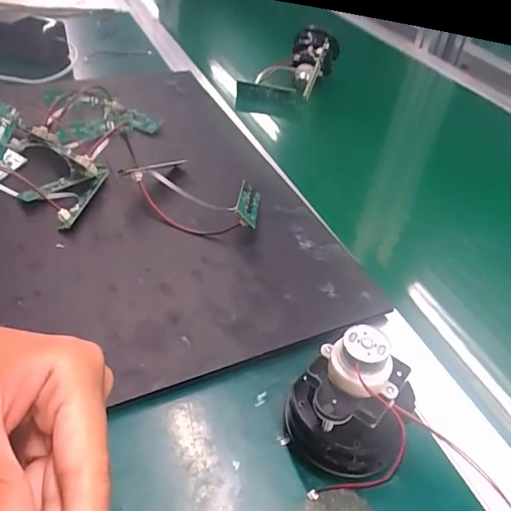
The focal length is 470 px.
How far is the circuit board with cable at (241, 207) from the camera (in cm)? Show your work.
Edges: (119, 169), (256, 225)
Real size ~ 13.2 cm
Size in the image = sqrt((256 - 119)**2 + (225 - 169)**2) = 148 px
Depth = focal length * real size / size in the image = 470 * 13.2 / 148 = 41.9 cm
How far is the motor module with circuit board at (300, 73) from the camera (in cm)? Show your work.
Edges: (239, 111), (334, 36)
Real size ~ 16.7 cm
Size in the image = sqrt((334 - 239)**2 + (111 - 36)**2) = 121 px
Depth = focal length * real size / size in the image = 470 * 16.7 / 121 = 64.9 cm
